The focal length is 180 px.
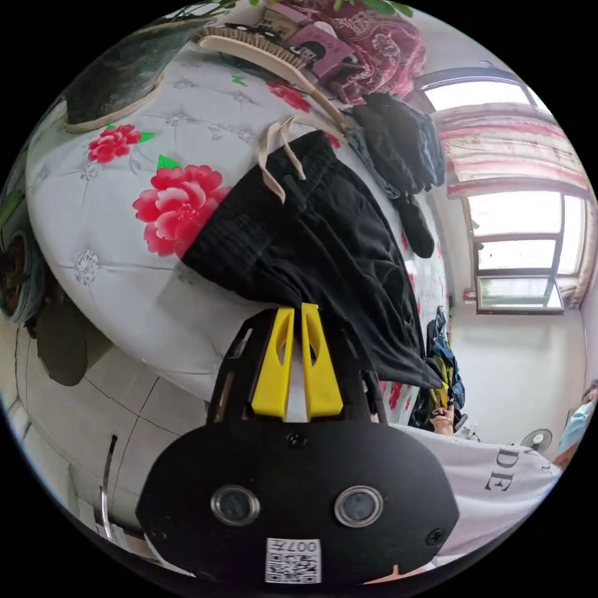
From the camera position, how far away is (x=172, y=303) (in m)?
0.186

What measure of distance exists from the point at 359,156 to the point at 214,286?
694 mm

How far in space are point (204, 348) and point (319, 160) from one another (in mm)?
427

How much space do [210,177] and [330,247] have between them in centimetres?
25.3

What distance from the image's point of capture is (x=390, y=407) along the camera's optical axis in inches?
26.02

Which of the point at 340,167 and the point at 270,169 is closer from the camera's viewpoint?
the point at 270,169

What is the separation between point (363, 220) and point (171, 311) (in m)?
0.467

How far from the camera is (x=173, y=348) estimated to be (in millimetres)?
188

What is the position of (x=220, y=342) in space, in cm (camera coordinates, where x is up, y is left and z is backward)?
(-5.5, 11.2, -22.5)

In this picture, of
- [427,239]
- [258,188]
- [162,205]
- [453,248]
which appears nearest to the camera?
[162,205]

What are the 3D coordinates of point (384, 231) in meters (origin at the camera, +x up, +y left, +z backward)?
(0.228, -0.265, -0.492)

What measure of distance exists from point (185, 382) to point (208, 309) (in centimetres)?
11.2

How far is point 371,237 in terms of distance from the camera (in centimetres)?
44.5

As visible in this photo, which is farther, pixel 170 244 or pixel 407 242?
pixel 407 242

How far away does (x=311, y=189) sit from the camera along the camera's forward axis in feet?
0.970

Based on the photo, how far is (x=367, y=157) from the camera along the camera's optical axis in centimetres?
50.0

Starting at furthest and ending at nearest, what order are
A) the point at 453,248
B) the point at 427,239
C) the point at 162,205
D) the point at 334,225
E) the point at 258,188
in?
the point at 453,248 → the point at 427,239 → the point at 334,225 → the point at 258,188 → the point at 162,205

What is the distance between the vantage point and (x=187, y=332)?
0.199 meters

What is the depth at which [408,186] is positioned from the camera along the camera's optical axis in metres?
0.583

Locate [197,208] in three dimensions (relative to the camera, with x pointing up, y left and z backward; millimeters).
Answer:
(135, 148, -203)

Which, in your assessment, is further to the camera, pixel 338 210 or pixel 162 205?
pixel 338 210

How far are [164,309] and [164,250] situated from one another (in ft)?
0.248

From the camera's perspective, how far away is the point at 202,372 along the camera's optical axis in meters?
0.210
